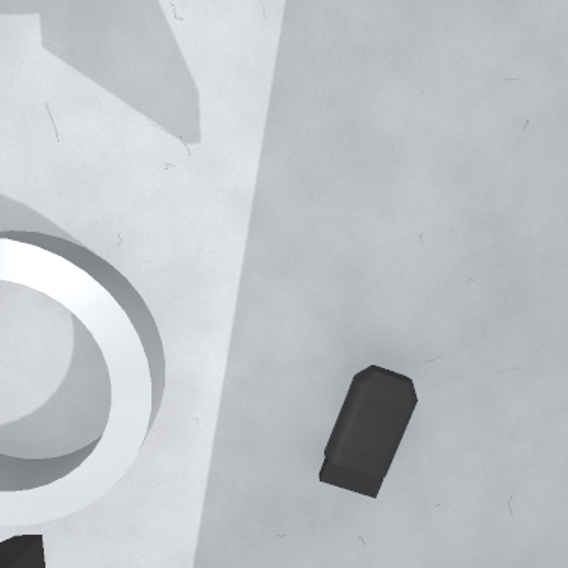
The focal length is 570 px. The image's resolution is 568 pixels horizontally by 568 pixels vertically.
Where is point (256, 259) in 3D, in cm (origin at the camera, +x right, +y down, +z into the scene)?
(-1.0, -0.9, 21.2)

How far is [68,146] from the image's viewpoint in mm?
205

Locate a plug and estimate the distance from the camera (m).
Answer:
(368, 430), 0.211 m

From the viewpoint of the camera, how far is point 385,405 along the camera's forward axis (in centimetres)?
20.9

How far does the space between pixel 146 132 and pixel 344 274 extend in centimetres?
8.7

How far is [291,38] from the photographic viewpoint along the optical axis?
19.9 cm

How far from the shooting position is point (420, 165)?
207mm

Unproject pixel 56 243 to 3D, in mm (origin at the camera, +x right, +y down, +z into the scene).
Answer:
(-78, -14, 201)

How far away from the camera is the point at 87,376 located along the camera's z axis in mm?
220

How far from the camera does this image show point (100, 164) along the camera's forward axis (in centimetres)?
20.6

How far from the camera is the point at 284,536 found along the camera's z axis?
0.233 meters

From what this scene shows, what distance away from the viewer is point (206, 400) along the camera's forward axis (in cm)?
22.2
